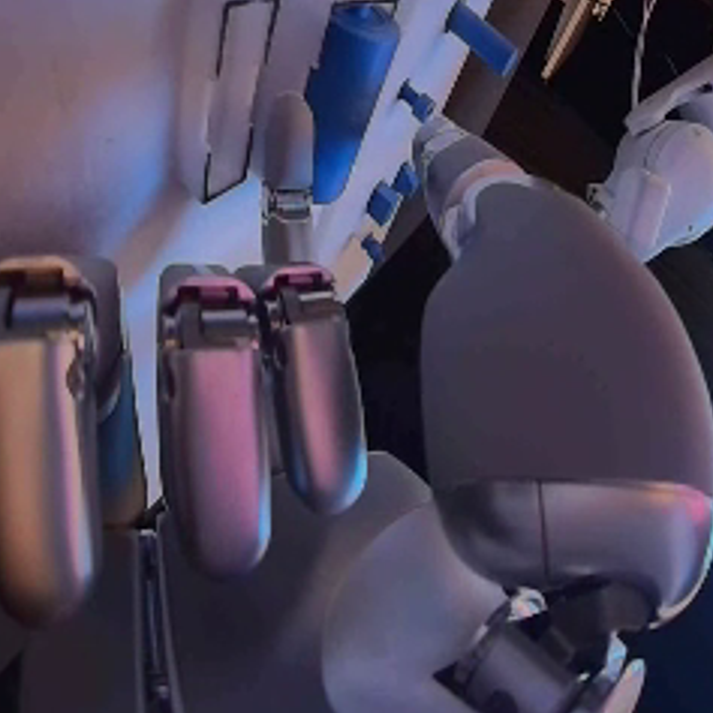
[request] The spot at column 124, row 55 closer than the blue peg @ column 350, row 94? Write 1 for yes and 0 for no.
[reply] 1
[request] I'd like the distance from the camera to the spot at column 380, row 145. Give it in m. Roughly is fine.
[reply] 0.23m
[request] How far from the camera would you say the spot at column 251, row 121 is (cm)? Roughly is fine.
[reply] 11cm
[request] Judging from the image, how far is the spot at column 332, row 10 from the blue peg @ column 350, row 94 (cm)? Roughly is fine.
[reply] 2cm
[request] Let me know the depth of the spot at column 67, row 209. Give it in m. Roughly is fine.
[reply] 0.09m
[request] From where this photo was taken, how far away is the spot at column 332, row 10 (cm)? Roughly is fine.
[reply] 9cm
